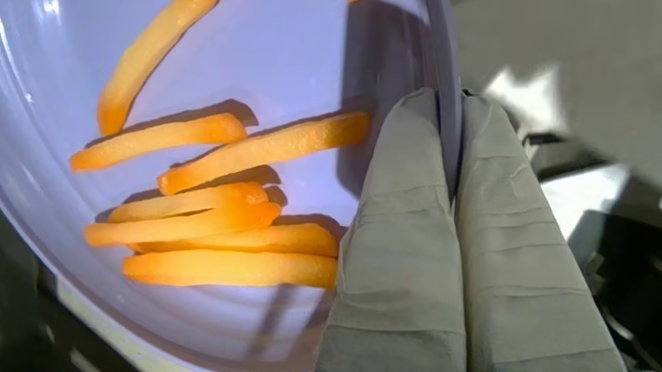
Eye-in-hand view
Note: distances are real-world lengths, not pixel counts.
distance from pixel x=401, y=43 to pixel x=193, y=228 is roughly 9.4cm
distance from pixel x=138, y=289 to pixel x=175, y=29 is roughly 9.4cm
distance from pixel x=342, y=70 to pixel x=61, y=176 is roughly 12.6cm
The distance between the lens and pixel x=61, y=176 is 22.2cm.
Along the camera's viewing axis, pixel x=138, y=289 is 21.0cm out.
